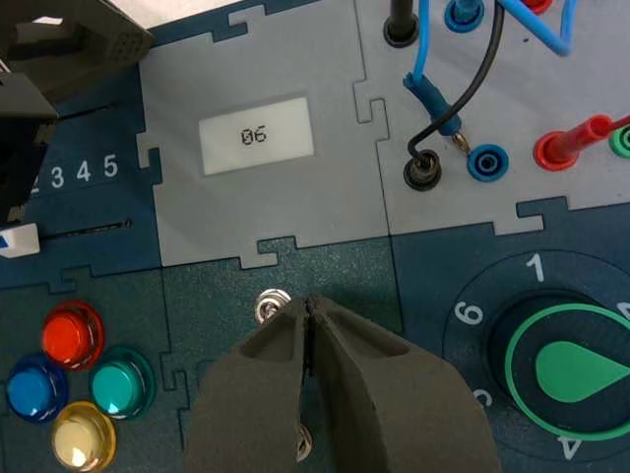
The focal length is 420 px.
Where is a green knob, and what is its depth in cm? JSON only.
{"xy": [580, 370], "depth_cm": 12.6}
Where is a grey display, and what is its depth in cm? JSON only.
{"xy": [256, 134], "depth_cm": 17.6}
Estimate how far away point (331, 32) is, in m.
0.168
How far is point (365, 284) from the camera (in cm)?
16.3
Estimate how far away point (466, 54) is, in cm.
15.6
